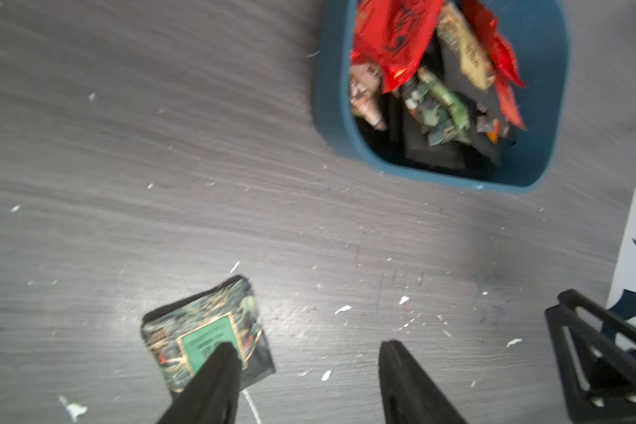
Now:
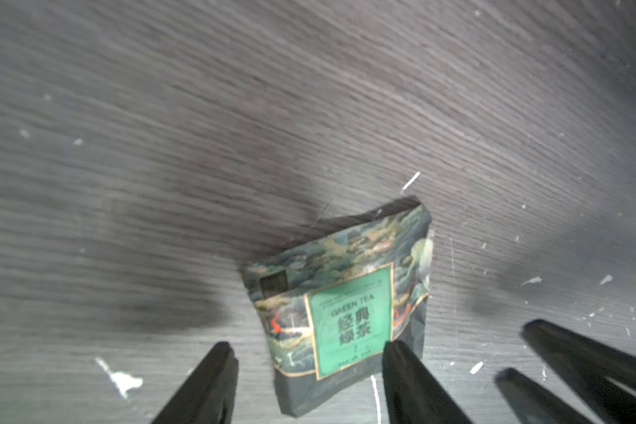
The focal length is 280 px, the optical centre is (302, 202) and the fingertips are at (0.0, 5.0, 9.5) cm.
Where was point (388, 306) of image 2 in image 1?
[234, 338]
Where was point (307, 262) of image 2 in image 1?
[176, 320]
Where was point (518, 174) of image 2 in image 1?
[302, 251]
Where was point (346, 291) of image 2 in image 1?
[203, 333]
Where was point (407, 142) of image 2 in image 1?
[226, 250]
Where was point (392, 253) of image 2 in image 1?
[227, 307]
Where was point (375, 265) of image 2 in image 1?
[218, 315]
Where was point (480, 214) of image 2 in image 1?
[285, 276]
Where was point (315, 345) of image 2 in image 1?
[190, 369]
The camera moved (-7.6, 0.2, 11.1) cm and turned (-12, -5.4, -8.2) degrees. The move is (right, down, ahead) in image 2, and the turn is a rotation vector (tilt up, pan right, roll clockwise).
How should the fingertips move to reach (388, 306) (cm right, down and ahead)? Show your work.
Same point in image 1: (234, 338)
Lens distortion: small
Without the rotation = (234, 338) rotated by (12, 5.4, 8.2) degrees = (252, 262)
Shift in x = 252 − 388 = -136 px
Pixels from centre = 252 − 302 = -50 px
Depth = (focal length × move right − pixels from centre × move ahead) / shift = (280 × (-7.6) − (-50) × 11.1) / (-136) = (-2128 − (-555)) / (-136) = -1573 / (-136) = 11.6 cm
Right of the camera ≈ 3.6 cm
Down from the camera ≈ 4.1 cm
Offset = (right, down, depth) − fingertips = (3.6, 4.1, 11.6) − (0.0, 5.0, 9.5) = (3.6, -0.9, 2.1) cm
Is that point where the fingertips would close? no
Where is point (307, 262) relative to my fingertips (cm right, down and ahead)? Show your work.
Same point in image 1: (176, 320)
Lens distortion: small
Without the rotation = (176, 320) rotated by (12, 5.4, 8.2) degrees = (202, 238)
Shift in x = 202 − 307 = -105 px
Pixels from centre = 202 − 302 = -100 px
Depth = (focal length × move right − pixels from centre × move ahead) / shift = (280 × (-7.6) − (-100) × 11.1) / (-105) = (-2128 − (-1110)) / (-105) = -1018 / (-105) = 9.7 cm
Right of the camera = (x − centre x) × depth / focal length = (307 − 302) × 9.7 / 280 = 0.2 cm
Down from the camera = (y − centre y) × depth / focal length = (262 − 202) × 9.7 / 280 = 2.1 cm
Offset = (right, down, depth) − fingertips = (0.2, 2.1, 9.7) − (0.0, 5.0, 9.5) = (0.2, -2.9, 0.2) cm
Is that point where the fingertips would close? no
